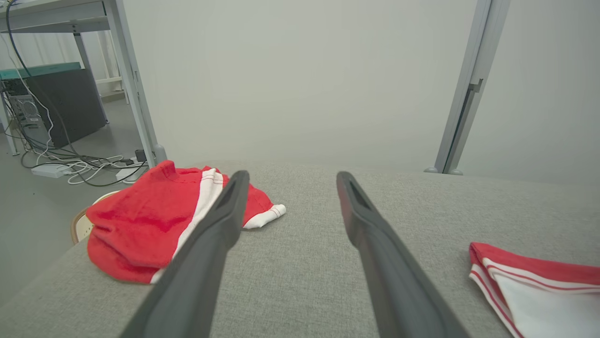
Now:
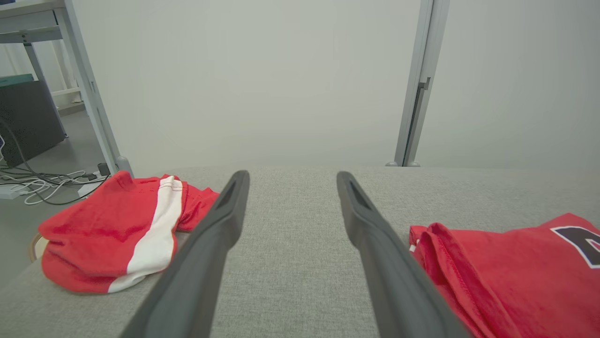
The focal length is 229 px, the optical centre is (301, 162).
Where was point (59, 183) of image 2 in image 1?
[99, 166]
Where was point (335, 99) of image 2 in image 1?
[375, 98]
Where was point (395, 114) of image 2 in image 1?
[440, 117]
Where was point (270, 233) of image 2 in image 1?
[313, 236]
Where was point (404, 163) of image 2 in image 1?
[445, 170]
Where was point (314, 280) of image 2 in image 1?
[364, 293]
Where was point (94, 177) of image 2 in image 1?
[132, 163]
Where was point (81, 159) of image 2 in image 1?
[119, 144]
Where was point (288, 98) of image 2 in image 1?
[325, 95]
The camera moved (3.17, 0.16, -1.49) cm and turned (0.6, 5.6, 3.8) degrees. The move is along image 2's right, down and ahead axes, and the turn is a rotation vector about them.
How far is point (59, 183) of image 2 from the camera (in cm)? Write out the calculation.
Same point in image 1: (99, 166)
Lens distortion: too large to triangulate
Depth: about 110.9 cm
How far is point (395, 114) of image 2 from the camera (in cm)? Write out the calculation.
Same point in image 1: (440, 117)
Lens distortion: small
Without the rotation = (440, 117) rotated by (-0.6, -5.6, -3.8) degrees = (408, 114)
Disparity in x = 408 - 395 = 13 px
Pixels from centre = 408 - 301 = 107 px
Depth = (focal length * move right - pixels from centre * move ahead) / disparity = (229 * 3.17 - 107 * (-1.49)) / 13 = (725.93 - (-159.43)) / 13 = 885.36 / 13 = 68.1 cm
